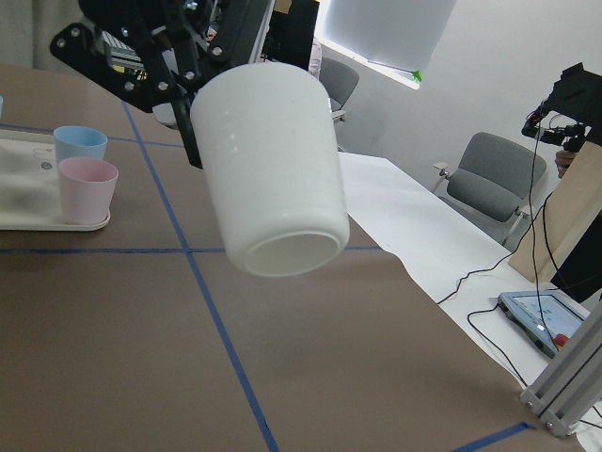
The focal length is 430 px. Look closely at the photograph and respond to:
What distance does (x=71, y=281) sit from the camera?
534mm

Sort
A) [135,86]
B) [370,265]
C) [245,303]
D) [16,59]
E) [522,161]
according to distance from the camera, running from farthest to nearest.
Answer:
[522,161]
[16,59]
[370,265]
[245,303]
[135,86]

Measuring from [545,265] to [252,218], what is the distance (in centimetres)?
123.7

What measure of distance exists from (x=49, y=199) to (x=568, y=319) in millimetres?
1122

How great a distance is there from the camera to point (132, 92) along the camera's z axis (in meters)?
0.256

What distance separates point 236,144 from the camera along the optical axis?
0.656 feet

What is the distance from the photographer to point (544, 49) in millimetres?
2519

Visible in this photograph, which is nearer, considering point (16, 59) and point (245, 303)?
point (245, 303)

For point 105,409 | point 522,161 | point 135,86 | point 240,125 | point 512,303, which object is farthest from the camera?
point 522,161

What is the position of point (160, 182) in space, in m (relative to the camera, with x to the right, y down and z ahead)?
(-0.269, -0.080, 0.825)

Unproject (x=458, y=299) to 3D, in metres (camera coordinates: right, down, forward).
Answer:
(0.365, 0.176, 1.014)

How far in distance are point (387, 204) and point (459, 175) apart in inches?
55.64

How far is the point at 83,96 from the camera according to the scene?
1072 mm

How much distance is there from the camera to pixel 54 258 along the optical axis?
0.558 metres

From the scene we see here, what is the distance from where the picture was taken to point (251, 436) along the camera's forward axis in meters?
0.432

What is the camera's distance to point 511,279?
120.5 centimetres

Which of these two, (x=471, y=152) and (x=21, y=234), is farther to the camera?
(x=471, y=152)

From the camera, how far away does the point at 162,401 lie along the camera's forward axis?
0.434 m

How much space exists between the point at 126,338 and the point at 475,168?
8.225 ft

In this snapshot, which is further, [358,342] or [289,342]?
[358,342]

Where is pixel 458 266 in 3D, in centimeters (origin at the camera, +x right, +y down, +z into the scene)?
(41.8, 11.3, 116.3)

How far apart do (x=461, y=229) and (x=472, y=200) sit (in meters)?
1.264

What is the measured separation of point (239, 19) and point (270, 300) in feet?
1.466
